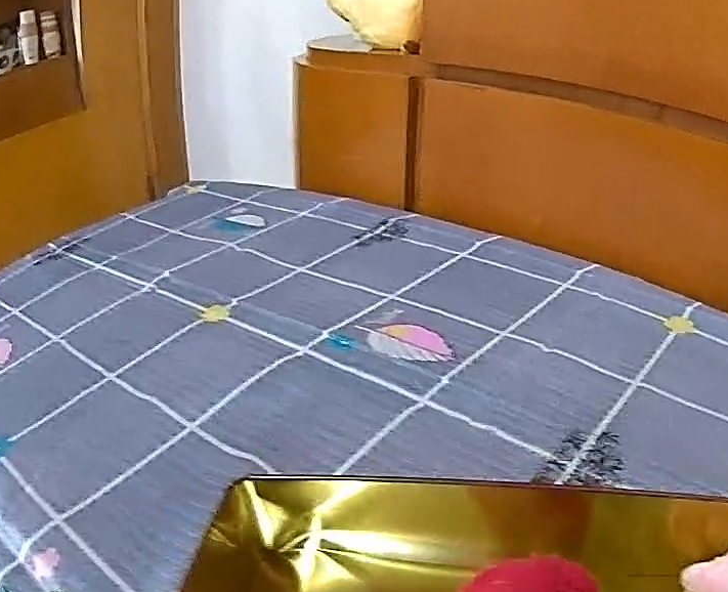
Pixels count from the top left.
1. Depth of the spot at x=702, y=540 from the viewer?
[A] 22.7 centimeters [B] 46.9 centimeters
A
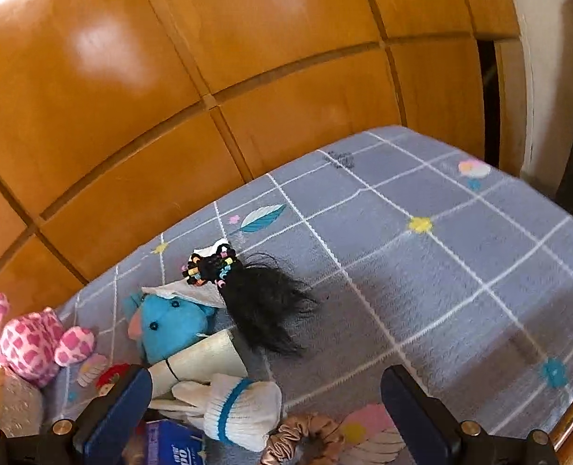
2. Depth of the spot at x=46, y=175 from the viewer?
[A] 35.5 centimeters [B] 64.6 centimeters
A
